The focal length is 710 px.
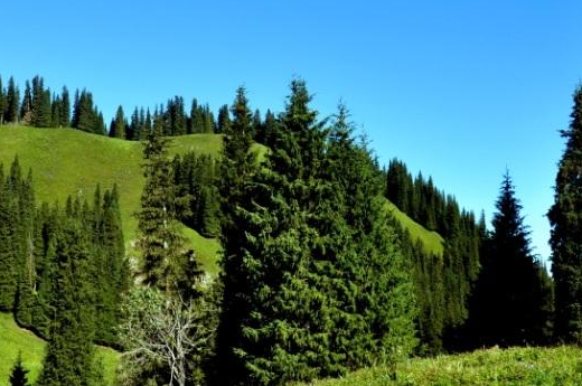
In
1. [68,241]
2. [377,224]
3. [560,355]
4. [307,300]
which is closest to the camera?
[560,355]

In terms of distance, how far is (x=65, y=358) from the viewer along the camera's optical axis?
178ft

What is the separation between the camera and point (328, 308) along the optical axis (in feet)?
118

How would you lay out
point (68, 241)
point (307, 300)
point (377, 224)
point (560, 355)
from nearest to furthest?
point (560, 355) < point (307, 300) < point (377, 224) < point (68, 241)

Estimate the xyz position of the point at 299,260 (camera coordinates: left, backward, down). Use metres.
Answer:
(-0.38, -36.37, 3.39)

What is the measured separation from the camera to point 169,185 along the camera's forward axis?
156ft

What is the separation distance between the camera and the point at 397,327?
40.7 m

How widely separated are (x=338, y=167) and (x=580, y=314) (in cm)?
2015

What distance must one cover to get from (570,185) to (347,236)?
64.4 ft

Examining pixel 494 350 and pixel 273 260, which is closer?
pixel 494 350

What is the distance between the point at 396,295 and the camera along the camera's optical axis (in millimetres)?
41188

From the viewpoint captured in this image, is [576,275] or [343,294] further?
[576,275]

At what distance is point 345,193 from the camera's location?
1612 inches

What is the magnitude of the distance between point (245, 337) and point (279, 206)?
692 centimetres

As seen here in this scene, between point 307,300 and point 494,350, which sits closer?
point 494,350

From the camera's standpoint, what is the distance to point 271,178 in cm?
3823

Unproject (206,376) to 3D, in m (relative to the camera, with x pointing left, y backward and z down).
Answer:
(5.00, -42.02, 10.74)

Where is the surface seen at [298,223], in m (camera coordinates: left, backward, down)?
(-0.34, -37.23, 1.57)

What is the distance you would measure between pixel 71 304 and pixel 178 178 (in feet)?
42.8

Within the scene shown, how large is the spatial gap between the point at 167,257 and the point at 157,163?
21.7ft

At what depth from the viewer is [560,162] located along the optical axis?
50.4 metres

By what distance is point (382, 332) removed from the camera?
40365 mm

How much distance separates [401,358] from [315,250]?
34.4 ft
